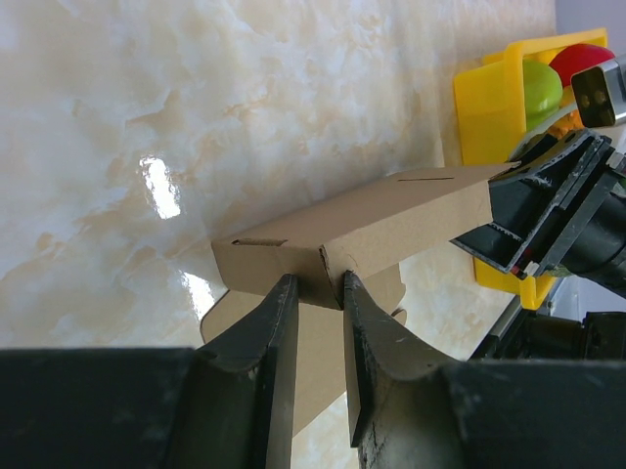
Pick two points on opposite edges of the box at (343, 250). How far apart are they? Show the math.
True size ≈ 14.2 cm
Edge pixels: (237, 290), (488, 196)
Size in the image = √((488 − 237)² + (290 − 196)²) = 268 px
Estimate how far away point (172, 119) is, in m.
0.17
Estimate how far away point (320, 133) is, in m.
0.24
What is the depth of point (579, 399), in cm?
3.1
